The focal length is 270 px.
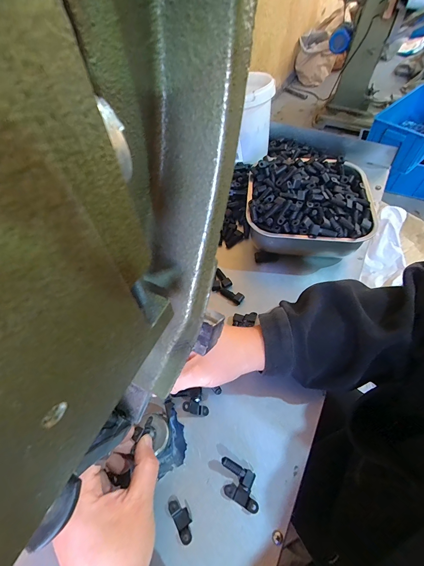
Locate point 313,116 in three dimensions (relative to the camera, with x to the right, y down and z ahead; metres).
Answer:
(0.838, -1.371, 2.225)

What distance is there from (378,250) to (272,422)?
128.8 centimetres

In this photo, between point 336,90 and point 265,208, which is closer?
point 265,208

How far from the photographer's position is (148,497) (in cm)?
21.9

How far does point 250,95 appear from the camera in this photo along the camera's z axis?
428mm

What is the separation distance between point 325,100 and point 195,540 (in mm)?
2899

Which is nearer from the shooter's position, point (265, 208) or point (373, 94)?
point (265, 208)

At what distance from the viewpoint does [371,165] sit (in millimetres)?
532

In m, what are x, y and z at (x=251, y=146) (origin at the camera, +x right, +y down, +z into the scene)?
(0.072, -0.247, 0.490)

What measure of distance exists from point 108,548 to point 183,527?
94 millimetres

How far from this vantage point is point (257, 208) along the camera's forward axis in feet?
1.248

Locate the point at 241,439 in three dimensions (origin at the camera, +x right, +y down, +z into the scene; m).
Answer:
(0.031, 0.168, 0.291)

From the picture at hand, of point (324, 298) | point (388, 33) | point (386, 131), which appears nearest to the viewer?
point (324, 298)

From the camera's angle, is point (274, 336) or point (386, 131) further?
point (386, 131)

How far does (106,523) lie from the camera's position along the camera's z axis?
0.193m

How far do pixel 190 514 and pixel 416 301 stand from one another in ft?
1.007

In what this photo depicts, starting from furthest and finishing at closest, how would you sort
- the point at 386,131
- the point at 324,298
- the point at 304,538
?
the point at 386,131 → the point at 304,538 → the point at 324,298

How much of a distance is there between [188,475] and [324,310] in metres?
0.219

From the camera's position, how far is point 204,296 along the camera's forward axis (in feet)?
0.450

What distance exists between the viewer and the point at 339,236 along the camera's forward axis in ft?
1.164

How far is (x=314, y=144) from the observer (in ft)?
1.812

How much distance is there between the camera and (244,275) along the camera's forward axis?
40.8 cm

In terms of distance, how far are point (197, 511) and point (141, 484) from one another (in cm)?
7.9
